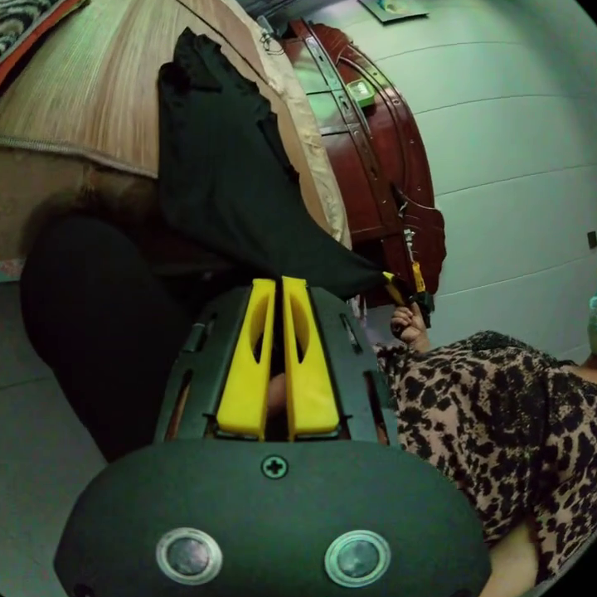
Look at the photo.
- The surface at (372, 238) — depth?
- 115.8 centimetres
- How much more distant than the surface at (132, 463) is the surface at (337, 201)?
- 105.6 centimetres
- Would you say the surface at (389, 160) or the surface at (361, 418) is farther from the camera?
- the surface at (389, 160)
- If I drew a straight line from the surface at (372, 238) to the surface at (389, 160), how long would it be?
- 53.4 centimetres
